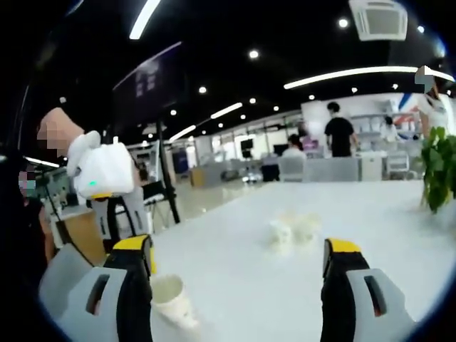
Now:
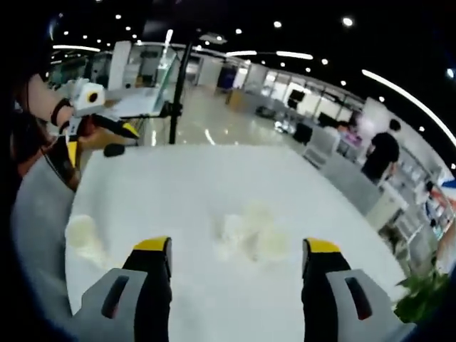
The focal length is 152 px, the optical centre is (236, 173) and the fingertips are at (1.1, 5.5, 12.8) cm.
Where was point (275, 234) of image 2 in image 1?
[310, 216]
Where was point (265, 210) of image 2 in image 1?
[289, 212]
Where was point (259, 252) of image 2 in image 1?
[309, 231]
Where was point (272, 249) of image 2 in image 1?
[315, 223]
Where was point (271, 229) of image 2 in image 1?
[305, 216]
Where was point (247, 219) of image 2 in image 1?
[285, 220]
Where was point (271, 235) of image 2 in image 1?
[307, 218]
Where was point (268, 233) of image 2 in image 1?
[305, 218]
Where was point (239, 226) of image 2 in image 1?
[284, 224]
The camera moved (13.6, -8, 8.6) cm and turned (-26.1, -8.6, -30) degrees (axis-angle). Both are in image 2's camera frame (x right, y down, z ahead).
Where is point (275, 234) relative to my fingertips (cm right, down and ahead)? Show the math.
Same point in image 1: (310, 216)
Lens distortion: too large to triangulate
Estimated depth: about 30.9 cm
Right of the camera: about 8.7 cm
Down from the camera: about 13.4 cm
From the fingertips = (right, down, depth) - fingertips = (8.7, 13.4, 30.9) - (1.1, 5.5, 12.8) = (7.6, 7.9, 18.1) cm
Would the fingertips close on that exact spot? no
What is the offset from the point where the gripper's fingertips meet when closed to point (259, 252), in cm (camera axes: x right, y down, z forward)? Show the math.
Same point in image 1: (309, 231)
Lens distortion: too large to triangulate
Estimated depth: about 28.1 cm
Right of the camera: about 4.8 cm
Down from the camera: about 16.4 cm
From the fingertips = (right, down, depth) - fingertips = (4.8, 16.4, 28.1) - (1.1, 5.5, 12.8) = (3.7, 10.9, 15.3) cm
Would the fingertips close on that exact spot? no
